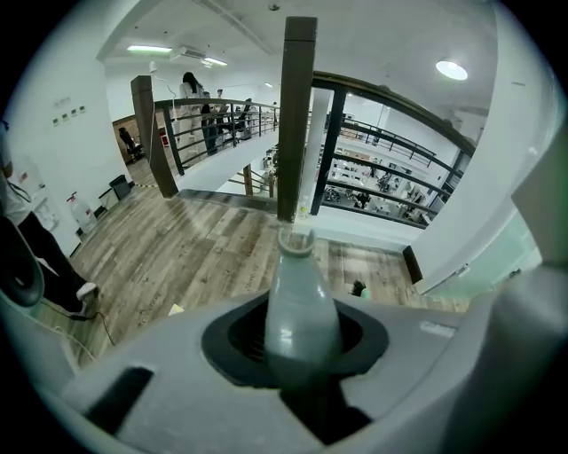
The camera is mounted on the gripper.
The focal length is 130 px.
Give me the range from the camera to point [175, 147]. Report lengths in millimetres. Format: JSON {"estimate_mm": 1216}
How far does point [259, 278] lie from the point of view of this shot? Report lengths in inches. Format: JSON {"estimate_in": 31}
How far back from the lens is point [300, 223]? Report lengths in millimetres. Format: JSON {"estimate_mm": 1043}
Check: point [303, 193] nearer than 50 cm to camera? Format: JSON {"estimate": false}
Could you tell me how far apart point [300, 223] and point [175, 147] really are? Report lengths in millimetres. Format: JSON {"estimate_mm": 1766}
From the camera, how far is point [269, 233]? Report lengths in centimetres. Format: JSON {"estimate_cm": 106}
